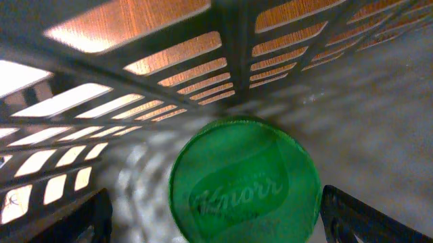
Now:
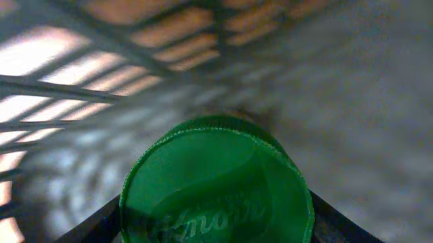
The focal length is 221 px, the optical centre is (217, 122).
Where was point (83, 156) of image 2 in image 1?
[149, 154]
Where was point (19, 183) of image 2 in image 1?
[98, 169]
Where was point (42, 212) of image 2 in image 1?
[110, 196]
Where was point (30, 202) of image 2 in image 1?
[103, 187]
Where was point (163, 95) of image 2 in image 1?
[224, 109]
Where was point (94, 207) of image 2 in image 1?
[153, 197]
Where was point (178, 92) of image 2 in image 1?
[237, 108]
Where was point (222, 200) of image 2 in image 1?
moved
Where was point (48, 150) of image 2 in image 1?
[122, 145]
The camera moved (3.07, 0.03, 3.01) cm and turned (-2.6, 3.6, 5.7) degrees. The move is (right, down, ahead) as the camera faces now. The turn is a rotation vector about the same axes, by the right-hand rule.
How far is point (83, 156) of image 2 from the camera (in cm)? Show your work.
Same point in image 1: (149, 154)
Lens distortion: small
Corrected for the turn = (149, 154) rotated by (2.6, -3.6, -5.7) degrees = (137, 152)
Parallax in x = 137 - 83 = 54 px
Pixels from centre = 137 - 217 = -80 px
Depth = (focal length * move right - pixels from centre * move ahead) / parallax = (221 * 3.07 - (-80) * 3.01) / 54 = (678.47 - (-240.8)) / 54 = 919.27 / 54 = 17.0 cm
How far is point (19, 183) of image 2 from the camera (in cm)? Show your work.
Same point in image 1: (98, 169)
Lens distortion: small
Corrected for the turn = (98, 169) rotated by (2.6, -3.6, -5.7) degrees = (86, 173)
Parallax in x = 86 - 19 = 67 px
Pixels from centre = 86 - 217 = -131 px
Depth = (focal length * move right - pixels from centre * move ahead) / parallax = (221 * 3.07 - (-131) * 3.01) / 67 = (678.47 - (-394.31)) / 67 = 1072.78 / 67 = 16.0 cm
